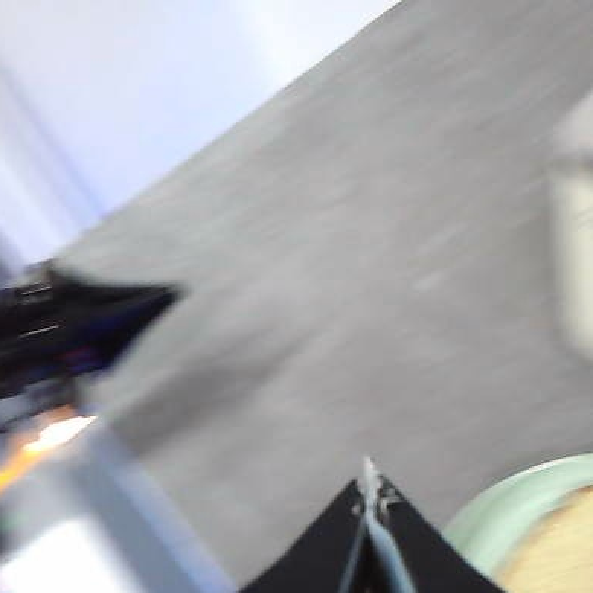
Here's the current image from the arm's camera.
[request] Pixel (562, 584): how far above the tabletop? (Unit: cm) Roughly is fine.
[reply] 2 cm
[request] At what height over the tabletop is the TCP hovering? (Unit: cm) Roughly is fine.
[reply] 31 cm
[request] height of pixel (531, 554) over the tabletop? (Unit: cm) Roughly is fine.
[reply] 2 cm
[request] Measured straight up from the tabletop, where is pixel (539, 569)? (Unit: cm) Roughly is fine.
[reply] 2 cm
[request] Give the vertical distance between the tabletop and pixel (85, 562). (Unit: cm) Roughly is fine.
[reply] 0 cm
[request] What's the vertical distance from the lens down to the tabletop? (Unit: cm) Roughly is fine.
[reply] 42 cm
